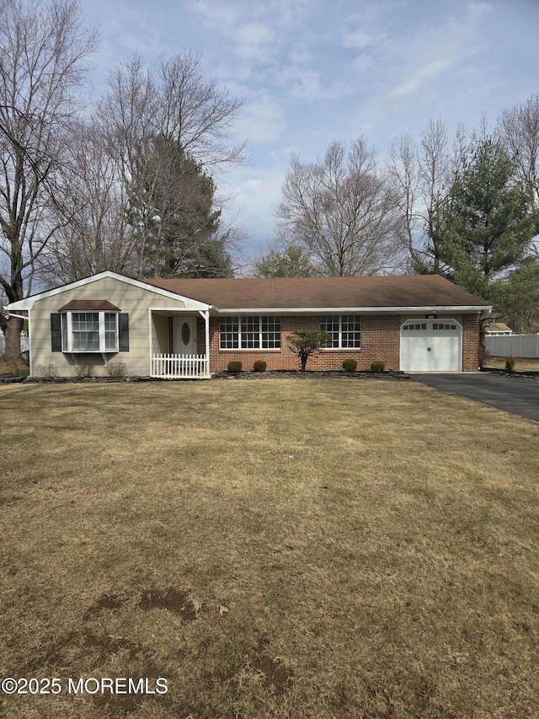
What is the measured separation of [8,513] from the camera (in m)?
3.15

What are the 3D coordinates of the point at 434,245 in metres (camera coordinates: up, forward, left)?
(7.16, 25.27, -10.38)

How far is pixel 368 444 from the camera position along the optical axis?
5133 mm

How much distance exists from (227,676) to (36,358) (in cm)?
1498

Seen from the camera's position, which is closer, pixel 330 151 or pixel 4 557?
pixel 4 557

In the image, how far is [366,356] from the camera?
16484 millimetres

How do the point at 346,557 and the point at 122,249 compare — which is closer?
the point at 346,557

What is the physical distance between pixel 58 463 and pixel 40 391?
7204 mm

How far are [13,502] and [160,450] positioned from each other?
5.69 ft

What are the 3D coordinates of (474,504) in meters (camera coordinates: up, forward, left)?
(-1.21, 3.35, -1.71)

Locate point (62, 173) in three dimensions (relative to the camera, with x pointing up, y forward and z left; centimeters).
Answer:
(365, 787, 406)

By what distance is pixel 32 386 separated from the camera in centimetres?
1181

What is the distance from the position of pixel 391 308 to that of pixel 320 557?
14394 mm

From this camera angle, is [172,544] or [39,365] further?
[39,365]

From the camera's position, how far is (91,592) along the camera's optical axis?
2.21 m

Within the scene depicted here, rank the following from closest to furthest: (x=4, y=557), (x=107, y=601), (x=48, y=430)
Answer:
(x=107, y=601), (x=4, y=557), (x=48, y=430)

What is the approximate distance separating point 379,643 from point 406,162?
33836mm

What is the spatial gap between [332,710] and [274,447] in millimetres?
3523

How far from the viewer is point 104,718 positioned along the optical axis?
151 cm

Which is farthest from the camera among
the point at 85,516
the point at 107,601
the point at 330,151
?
the point at 330,151

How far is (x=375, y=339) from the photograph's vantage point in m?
16.5

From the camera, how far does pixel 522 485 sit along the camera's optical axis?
375 cm

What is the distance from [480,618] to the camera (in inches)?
79.9
